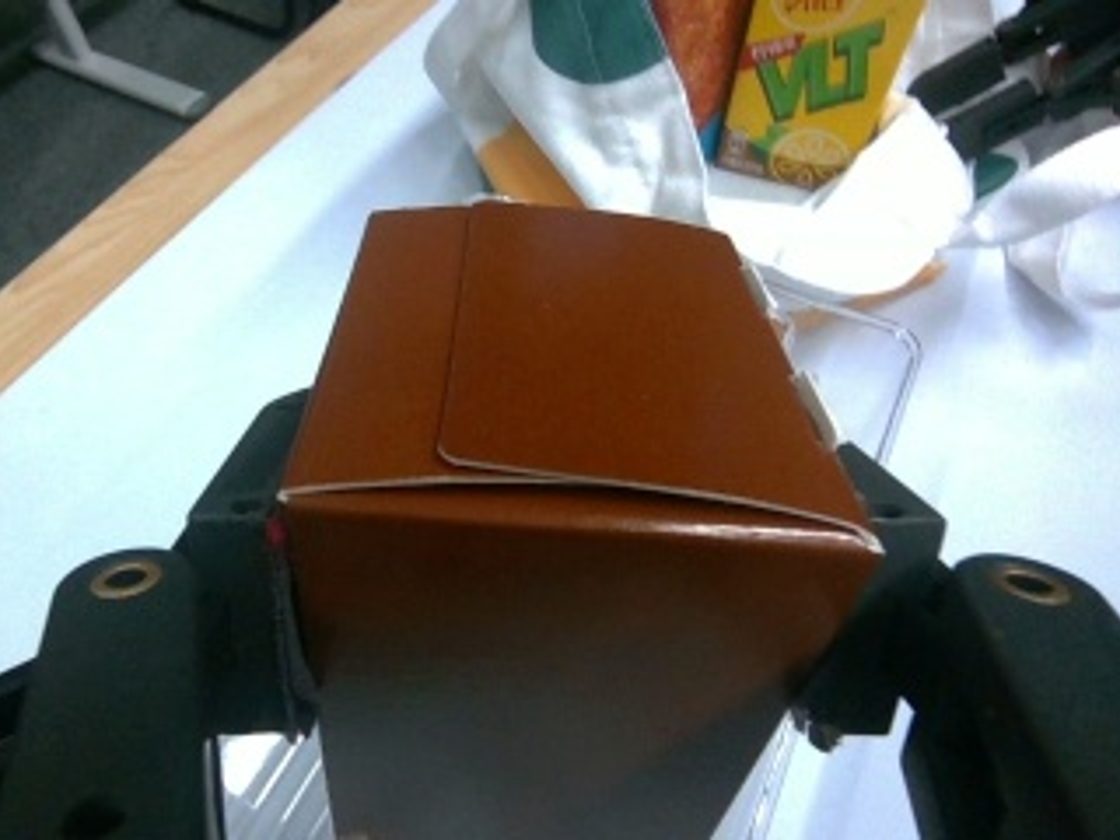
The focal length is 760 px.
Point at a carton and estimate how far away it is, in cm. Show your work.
Pixel: (586, 554)
Opposite edges: (281, 521), (866, 521)
Apparent span = 866 - 281 = 585 px
True span ~ 5.2 cm
Distance = focal length * true span / apparent span = 760 * 5.2 / 585 = 6.8 cm
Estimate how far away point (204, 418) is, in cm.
32.5
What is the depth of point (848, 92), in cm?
32.6
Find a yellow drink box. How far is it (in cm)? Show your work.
Pixel: (827, 43)
Opposite edges: (741, 65), (884, 99)
Apparent span = sqrt((884 - 741)**2 + (99 - 65)**2) = 147 px
True span ~ 6.2 cm
Distance = focal length * true span / apparent span = 760 * 6.2 / 147 = 32.1 cm
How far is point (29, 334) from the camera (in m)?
0.39
